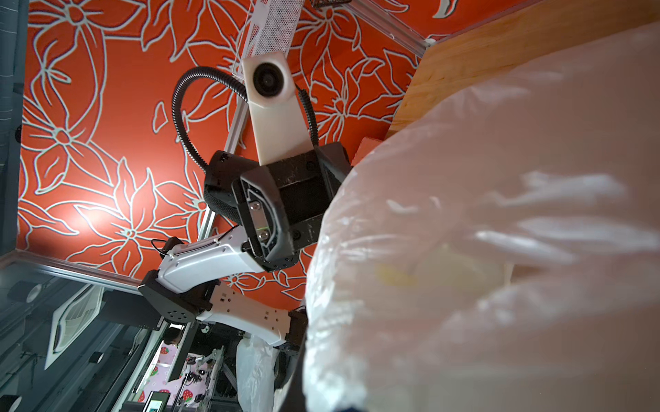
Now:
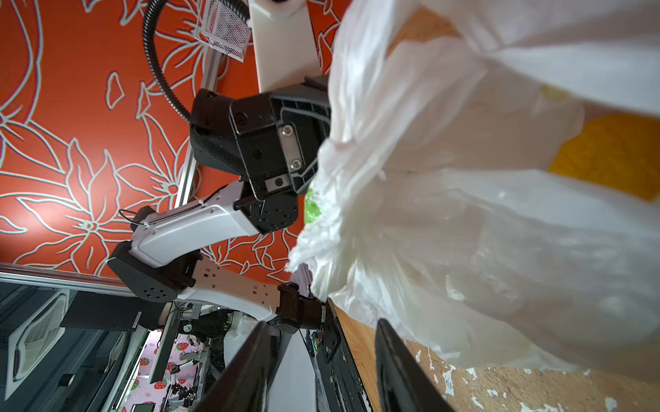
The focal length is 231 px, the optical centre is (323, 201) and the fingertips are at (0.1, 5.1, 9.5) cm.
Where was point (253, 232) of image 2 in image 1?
[259, 270]
